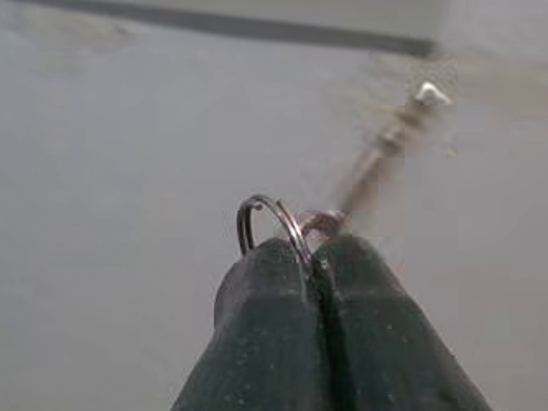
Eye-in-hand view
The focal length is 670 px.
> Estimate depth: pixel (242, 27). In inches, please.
Roughly 16.7 in
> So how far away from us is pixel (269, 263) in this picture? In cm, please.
Roughly 8.5 cm
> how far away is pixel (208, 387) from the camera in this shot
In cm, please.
Roughly 6.4 cm
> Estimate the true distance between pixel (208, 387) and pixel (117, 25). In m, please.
Roughly 0.417 m
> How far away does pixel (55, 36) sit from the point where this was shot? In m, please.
Roughly 0.460 m
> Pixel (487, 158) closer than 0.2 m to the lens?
No
